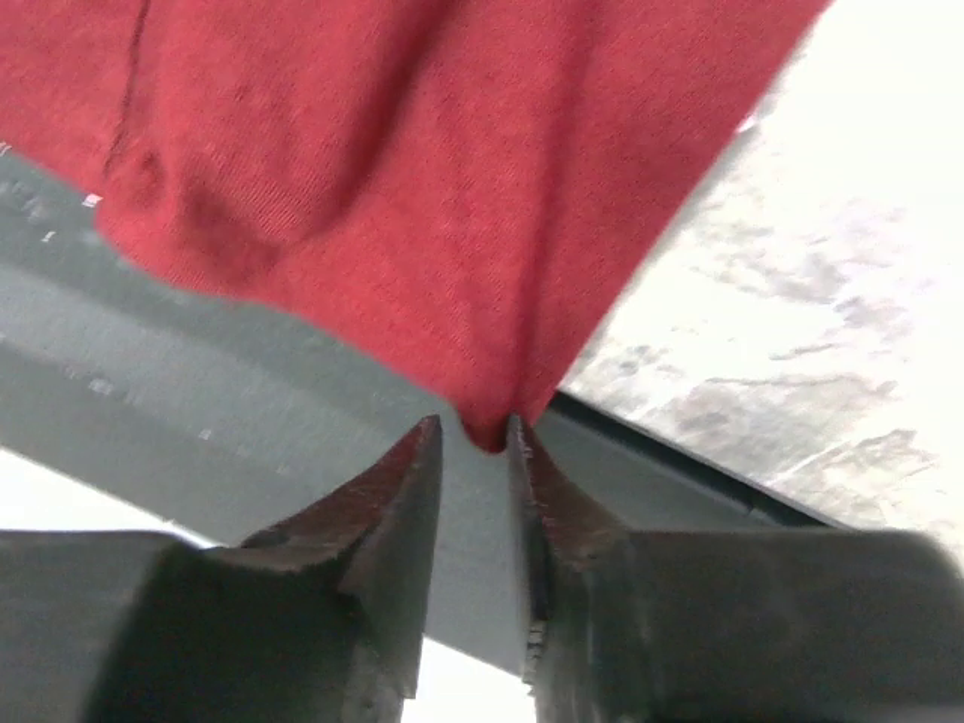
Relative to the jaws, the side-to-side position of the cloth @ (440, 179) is 6 millimetres left.
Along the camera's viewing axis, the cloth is 121 millimetres out.
